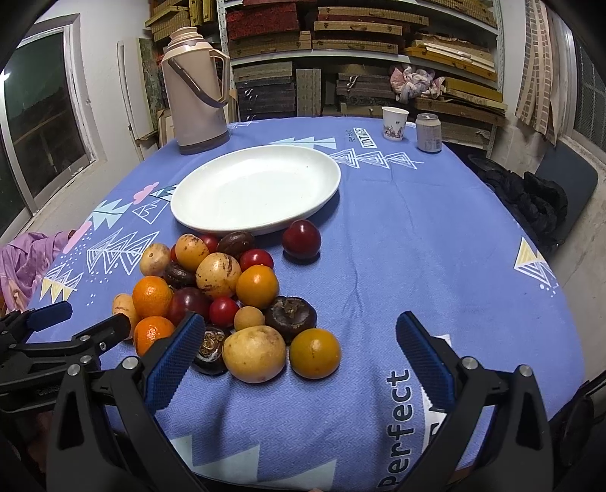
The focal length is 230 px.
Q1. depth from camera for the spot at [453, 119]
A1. roughly 1.093 m

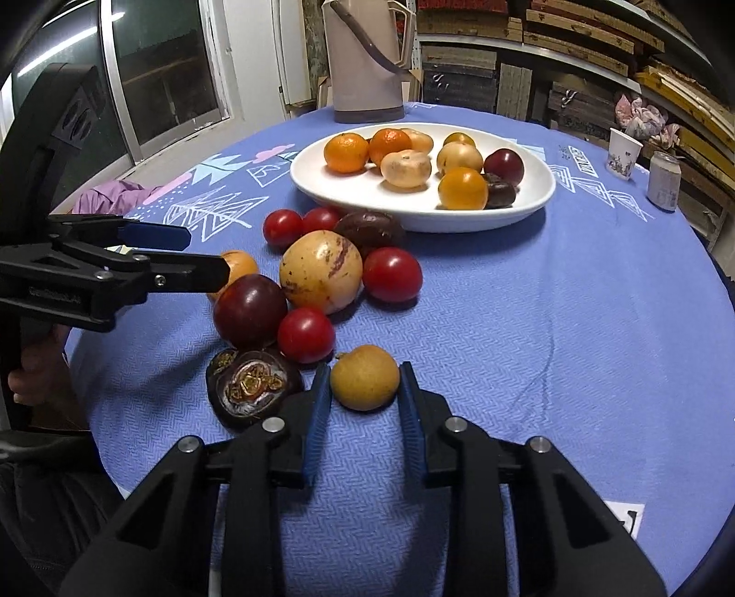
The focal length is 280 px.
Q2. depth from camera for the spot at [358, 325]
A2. roughly 0.153 m

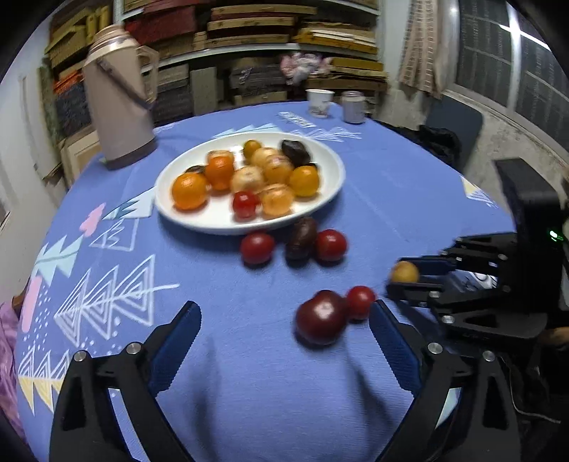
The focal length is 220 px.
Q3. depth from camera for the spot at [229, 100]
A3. roughly 1.352 m

